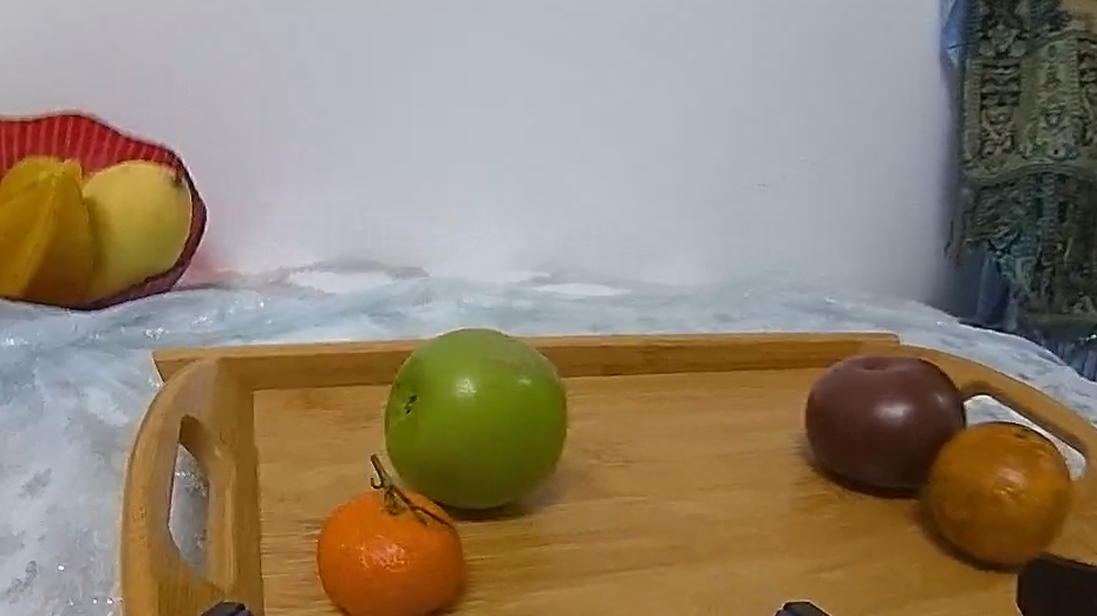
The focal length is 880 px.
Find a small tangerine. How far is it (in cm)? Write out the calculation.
Location: (392, 563)
Edge pixels: (333, 510), (448, 611)
Size in pixels = sqrt((448 - 333)**2 + (611 - 510)**2) = 153 px
Real size ~ 4.2 cm
Depth = focal length * real size / size in pixels = 880 * 4.2 / 153 = 24.2 cm
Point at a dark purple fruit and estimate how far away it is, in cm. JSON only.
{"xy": [882, 419], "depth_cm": 31.2}
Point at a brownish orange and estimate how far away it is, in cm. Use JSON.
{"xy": [998, 491], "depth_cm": 26.5}
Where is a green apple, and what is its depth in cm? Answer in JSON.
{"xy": [475, 419], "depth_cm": 26.9}
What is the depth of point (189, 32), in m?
0.62
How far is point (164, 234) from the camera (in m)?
0.50
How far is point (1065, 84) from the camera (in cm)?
66.0
